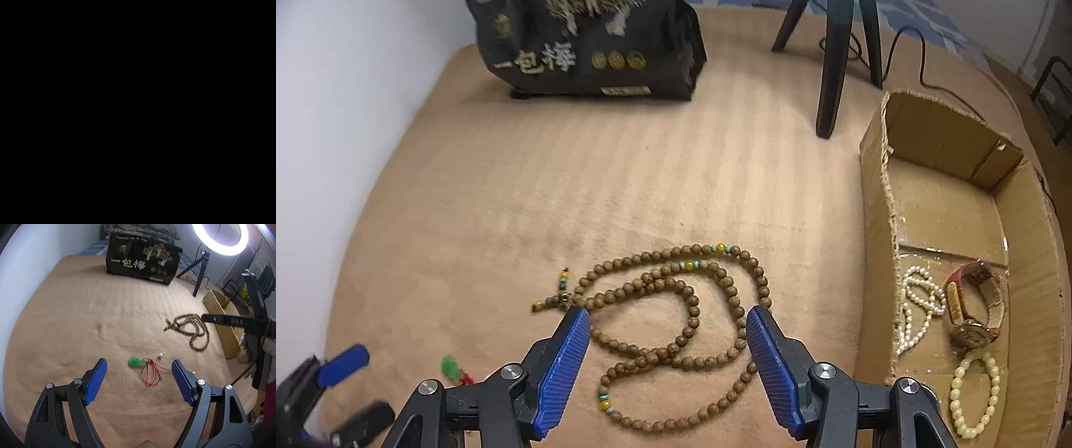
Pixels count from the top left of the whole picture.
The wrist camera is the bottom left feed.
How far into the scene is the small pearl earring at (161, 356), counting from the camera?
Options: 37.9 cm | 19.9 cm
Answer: 19.9 cm
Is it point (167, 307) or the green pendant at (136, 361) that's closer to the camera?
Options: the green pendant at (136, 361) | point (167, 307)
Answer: the green pendant at (136, 361)
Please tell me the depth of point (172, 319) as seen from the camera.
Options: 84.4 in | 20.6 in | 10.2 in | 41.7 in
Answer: 10.2 in
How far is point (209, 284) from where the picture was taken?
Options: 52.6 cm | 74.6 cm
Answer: 52.6 cm
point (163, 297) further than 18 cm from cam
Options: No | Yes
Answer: Yes
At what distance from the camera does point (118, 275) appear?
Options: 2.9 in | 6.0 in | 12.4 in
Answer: 12.4 in
